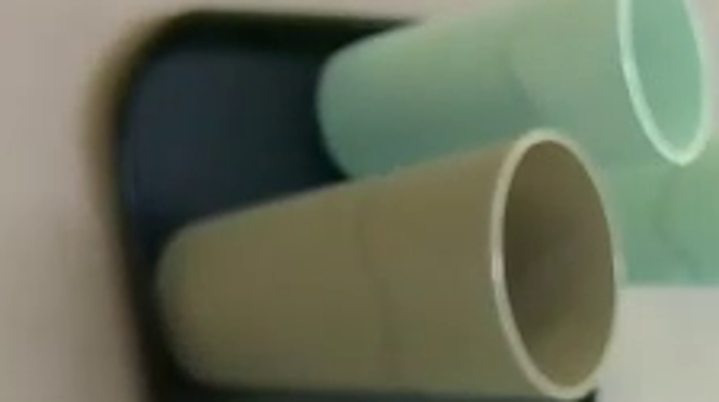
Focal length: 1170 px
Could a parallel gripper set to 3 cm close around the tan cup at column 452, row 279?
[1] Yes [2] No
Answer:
2
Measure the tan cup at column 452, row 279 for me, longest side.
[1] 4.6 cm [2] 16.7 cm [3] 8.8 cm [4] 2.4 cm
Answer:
2
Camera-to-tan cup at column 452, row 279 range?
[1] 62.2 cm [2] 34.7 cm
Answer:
2
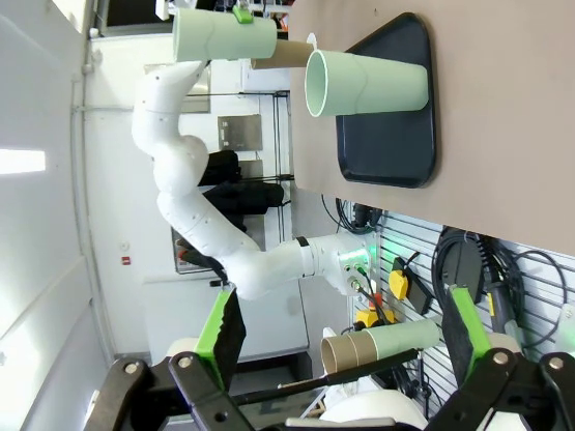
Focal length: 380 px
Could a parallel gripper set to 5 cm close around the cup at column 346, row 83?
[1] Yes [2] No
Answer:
2
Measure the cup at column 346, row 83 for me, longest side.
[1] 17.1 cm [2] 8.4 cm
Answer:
1
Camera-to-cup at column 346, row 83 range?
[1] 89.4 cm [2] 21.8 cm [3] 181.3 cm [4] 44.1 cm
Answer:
4
